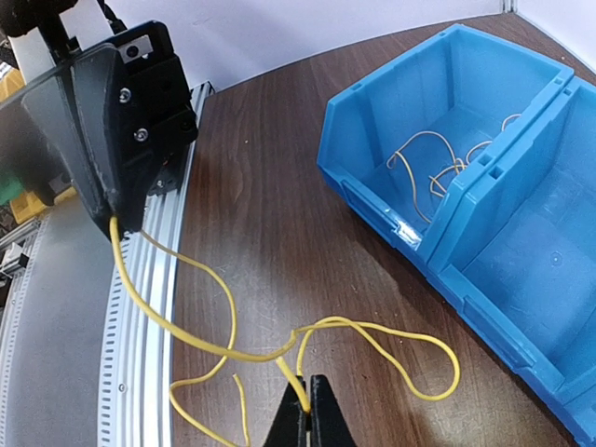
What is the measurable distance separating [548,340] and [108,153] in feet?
1.052

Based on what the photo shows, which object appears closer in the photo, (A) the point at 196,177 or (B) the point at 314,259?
(B) the point at 314,259

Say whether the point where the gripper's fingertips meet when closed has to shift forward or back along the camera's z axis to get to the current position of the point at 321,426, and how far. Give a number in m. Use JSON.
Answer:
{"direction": "back", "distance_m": 0.029}

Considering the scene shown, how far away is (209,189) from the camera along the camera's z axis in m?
0.440

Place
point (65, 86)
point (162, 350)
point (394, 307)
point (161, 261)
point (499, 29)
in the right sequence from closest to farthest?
1. point (65, 86)
2. point (394, 307)
3. point (162, 350)
4. point (161, 261)
5. point (499, 29)

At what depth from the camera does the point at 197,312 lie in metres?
0.335

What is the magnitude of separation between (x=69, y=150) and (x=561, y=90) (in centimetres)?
34.0

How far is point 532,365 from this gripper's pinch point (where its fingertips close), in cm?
17.5

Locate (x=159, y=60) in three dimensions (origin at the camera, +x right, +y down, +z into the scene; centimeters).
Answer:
(-7.0, -7.9, 13.0)

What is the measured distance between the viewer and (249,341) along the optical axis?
0.299 meters

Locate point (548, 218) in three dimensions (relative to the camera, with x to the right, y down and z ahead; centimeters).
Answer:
(25.1, -0.3, 25.4)

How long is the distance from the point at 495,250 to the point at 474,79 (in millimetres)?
209

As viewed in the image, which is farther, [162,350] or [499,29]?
[499,29]

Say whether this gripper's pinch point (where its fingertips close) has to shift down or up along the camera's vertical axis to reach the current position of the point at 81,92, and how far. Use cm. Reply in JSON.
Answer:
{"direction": "up", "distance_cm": 10.1}

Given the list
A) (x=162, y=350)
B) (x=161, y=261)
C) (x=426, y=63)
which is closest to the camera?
(x=426, y=63)

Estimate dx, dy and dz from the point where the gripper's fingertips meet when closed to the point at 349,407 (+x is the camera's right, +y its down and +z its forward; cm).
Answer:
(3.9, 10.4, 14.4)

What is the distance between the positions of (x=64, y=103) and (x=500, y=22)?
709 millimetres

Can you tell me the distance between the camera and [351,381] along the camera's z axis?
0.248m

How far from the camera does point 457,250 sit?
8.35 inches

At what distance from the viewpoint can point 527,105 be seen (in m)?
0.273

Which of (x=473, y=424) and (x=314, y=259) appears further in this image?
(x=314, y=259)

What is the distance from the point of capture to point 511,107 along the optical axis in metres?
0.295

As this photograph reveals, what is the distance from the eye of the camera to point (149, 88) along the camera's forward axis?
0.437 feet

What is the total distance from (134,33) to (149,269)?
1.126ft

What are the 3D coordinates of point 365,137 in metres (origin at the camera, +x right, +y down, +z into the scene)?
(0.065, -0.086, 0.313)

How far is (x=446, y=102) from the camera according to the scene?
353 millimetres

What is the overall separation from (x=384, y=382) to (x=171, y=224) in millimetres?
344
